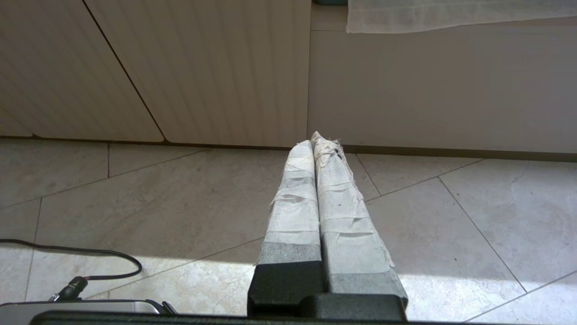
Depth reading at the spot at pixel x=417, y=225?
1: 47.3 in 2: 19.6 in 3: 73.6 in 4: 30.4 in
4
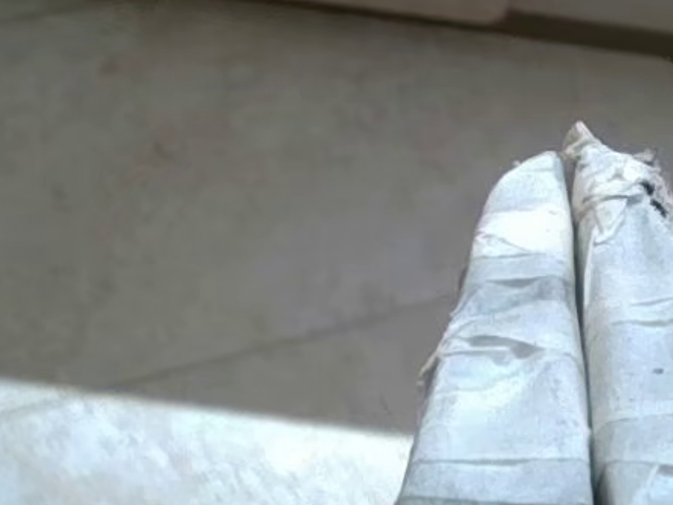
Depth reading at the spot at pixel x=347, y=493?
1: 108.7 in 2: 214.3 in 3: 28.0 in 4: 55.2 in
3
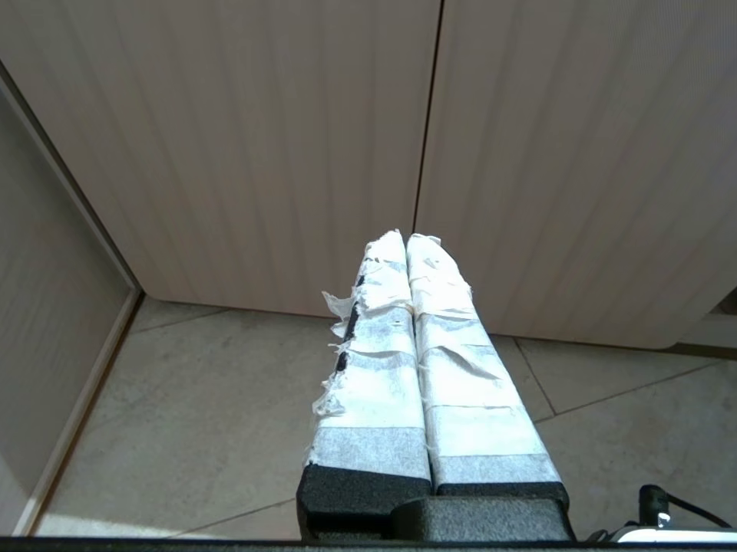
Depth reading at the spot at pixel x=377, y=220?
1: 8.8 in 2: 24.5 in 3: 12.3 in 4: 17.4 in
2
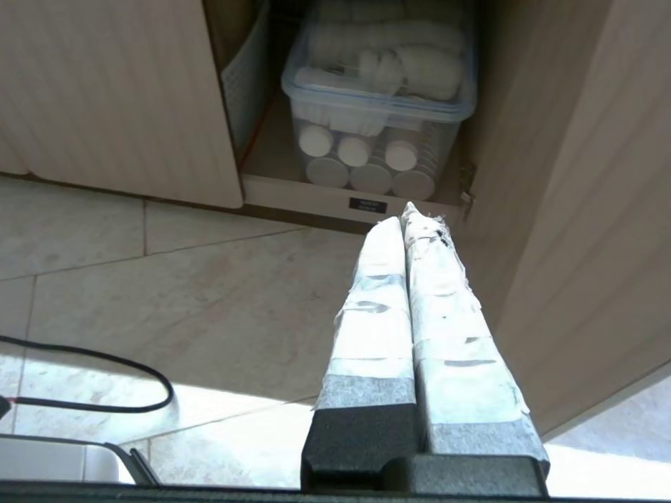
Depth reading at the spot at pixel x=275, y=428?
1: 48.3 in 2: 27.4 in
2
